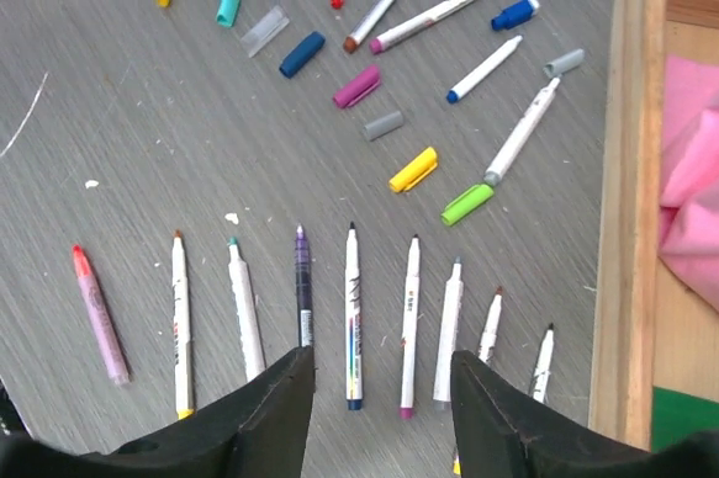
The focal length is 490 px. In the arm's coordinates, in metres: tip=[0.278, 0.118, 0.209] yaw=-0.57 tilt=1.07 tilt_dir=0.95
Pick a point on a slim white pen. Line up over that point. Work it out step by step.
Slim white pen: pixel (412, 274)
Spot straight below the gripper: (359, 379)
Gap right in the picture: about 0.037 m
Gap up in the picture: about 0.075 m
Picture right, in the arm's axes = (cos(yaw), sin(yaw)) = (cos(-0.57), sin(-0.57)) = (0.842, -0.540)
Picture up, in the arm's axes = (-sin(yaw), cos(yaw)) = (0.540, 0.842)
Move = gap right * picture right + gap up * picture up = 0.037 * (0.842, -0.540) + 0.075 * (0.540, 0.842) = (0.072, 0.043) m
Goal = tip + move = (0.278, 0.118) + (0.072, 0.043) = (0.350, 0.161) m
Distance to move = sqrt(0.072^2 + 0.043^2) = 0.084 m
Lined up already (within 0.02 m)? 0.084 >= 0.02, so no
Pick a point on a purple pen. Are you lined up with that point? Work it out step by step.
Purple pen: pixel (91, 292)
Spot straight below the gripper: (359, 379)
Gap right in the picture: about -0.185 m
Gap up in the picture: about 0.059 m
Picture right, in the arm's axes = (cos(yaw), sin(yaw)) = (cos(-0.57), sin(-0.57)) = (0.842, -0.540)
Picture up, in the arm's axes = (-sin(yaw), cos(yaw)) = (0.540, 0.842)
Move = gap right * picture right + gap up * picture up = -0.185 * (0.842, -0.540) + 0.059 * (0.540, 0.842) = (-0.124, 0.150) m
Goal = tip + move = (0.278, 0.118) + (-0.124, 0.150) = (0.154, 0.268) m
Distance to move = sqrt((-0.124)^2 + 0.150^2) = 0.195 m
Lined up (within 0.02 m)? 0.195 >= 0.02, so no
